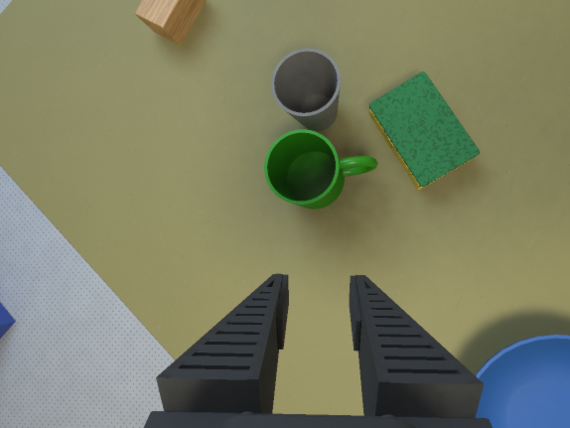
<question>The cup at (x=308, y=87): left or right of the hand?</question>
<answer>The side of the gripper that the cup at (x=308, y=87) is on is the left.</answer>
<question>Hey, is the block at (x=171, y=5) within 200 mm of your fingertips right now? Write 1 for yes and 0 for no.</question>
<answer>0</answer>
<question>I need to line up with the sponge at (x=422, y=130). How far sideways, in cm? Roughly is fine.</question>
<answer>The TCP must translate sideways to align with the sponge at (x=422, y=130), by 11 cm to the right.</answer>
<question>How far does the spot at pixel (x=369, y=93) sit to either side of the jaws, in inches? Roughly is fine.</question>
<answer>The sideways correction needed to align the end effector with the spot at pixel (x=369, y=93) is 2 in to the right.</answer>
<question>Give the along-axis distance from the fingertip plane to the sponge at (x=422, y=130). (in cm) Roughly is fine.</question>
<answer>The forward offset of the sponge at (x=422, y=130) from the gripper's fingertips along the approach axis is 25 cm.</answer>
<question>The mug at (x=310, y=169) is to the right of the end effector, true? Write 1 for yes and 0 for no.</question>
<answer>0</answer>
